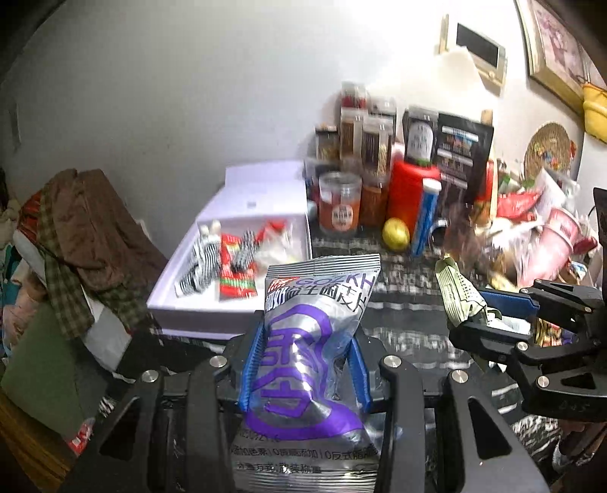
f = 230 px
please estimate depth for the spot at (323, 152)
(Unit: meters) 0.541 m
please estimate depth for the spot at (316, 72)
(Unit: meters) 0.448 m
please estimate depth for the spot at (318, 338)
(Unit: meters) 0.081 m
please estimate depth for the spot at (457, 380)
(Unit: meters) 0.060 m
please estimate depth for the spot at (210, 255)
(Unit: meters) 0.345 m
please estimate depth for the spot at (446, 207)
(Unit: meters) 0.420 m
